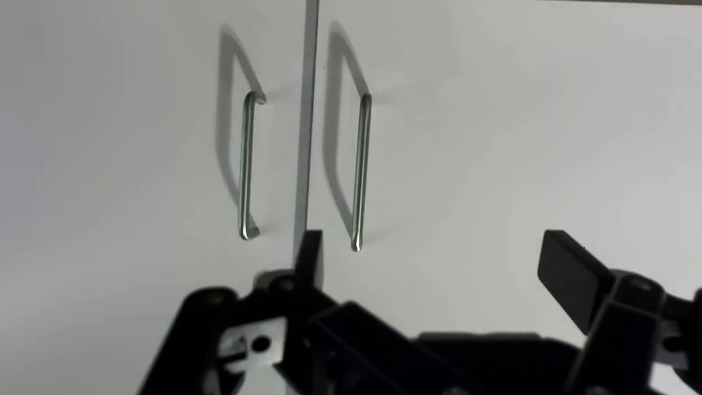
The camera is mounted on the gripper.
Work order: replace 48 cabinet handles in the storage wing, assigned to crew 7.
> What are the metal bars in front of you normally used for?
Pulling something open or closed
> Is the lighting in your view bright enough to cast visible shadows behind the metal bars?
Yes, shadows are visible
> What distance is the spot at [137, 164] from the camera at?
303 millimeters
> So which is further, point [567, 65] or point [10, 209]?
point [10, 209]
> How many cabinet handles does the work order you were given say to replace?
The work order says to replace 48 cabinet handles.
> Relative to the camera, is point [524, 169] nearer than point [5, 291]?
yes
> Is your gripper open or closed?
Open
